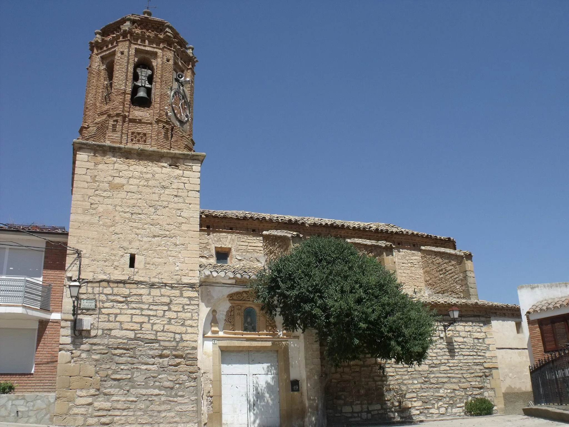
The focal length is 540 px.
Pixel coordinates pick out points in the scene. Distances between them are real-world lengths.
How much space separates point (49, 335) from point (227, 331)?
4900 mm

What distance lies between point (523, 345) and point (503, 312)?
1410mm

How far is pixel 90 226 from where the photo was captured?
11875mm

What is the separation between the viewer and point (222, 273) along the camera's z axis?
13.7 metres

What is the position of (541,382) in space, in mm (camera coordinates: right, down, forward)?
(6130, 4026, 13008)

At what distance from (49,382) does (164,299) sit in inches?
191

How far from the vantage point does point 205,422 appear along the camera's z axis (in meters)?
12.5

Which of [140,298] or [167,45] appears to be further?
[167,45]

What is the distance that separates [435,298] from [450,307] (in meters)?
0.55

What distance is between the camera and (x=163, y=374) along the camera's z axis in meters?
11.4

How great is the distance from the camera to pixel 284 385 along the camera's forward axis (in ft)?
45.6

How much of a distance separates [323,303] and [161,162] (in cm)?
514

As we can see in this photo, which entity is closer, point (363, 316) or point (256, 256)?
point (363, 316)

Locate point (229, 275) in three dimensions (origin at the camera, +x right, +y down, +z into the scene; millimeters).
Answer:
(-1381, 1557, 13773)

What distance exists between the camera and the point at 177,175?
13.0 metres

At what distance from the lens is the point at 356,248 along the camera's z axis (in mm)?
18094

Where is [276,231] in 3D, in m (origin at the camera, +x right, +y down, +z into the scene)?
(-0.26, 0.58, 17.58)

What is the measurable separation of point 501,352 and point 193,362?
11.2m

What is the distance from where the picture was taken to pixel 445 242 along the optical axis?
21250 mm

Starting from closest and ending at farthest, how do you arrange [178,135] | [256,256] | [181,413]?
1. [181,413]
2. [178,135]
3. [256,256]

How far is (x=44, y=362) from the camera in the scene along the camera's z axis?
1427 cm

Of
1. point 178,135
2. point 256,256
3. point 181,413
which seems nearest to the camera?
point 181,413

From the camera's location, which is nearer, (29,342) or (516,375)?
(29,342)
